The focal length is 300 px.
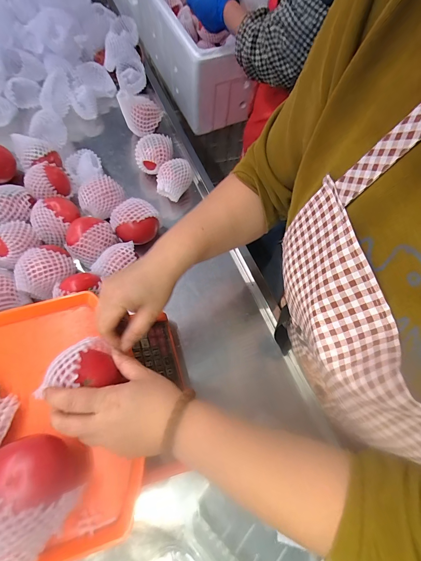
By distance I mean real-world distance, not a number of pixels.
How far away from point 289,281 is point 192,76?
86.6cm

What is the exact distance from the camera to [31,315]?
15.77 inches

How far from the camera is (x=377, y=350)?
0.20m

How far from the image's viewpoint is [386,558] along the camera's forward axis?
0.656 ft

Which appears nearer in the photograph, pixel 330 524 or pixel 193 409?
pixel 330 524

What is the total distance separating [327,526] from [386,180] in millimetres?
265

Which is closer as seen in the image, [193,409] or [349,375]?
[349,375]

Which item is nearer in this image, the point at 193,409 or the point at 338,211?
the point at 338,211

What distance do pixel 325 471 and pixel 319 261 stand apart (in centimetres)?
17.9

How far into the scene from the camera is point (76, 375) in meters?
0.31

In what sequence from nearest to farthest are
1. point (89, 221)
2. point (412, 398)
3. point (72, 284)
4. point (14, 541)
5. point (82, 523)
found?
point (412, 398) → point (14, 541) → point (82, 523) → point (72, 284) → point (89, 221)

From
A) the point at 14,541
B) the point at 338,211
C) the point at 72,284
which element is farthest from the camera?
the point at 72,284

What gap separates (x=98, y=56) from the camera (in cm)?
74.3

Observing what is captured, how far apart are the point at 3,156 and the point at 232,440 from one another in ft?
2.19

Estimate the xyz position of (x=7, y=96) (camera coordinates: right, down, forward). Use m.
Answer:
(-0.458, -0.415, 0.668)

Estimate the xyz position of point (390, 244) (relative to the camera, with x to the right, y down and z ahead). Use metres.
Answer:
(0.120, -0.024, 0.197)

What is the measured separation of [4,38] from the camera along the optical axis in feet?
2.14

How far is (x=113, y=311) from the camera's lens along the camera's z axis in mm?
323

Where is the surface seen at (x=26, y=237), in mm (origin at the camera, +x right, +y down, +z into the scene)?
(-316, -74, 508)

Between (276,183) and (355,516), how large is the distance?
0.34 meters

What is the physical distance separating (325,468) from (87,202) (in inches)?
21.49

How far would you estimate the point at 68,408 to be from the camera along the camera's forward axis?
289 mm

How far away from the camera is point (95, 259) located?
0.53 meters
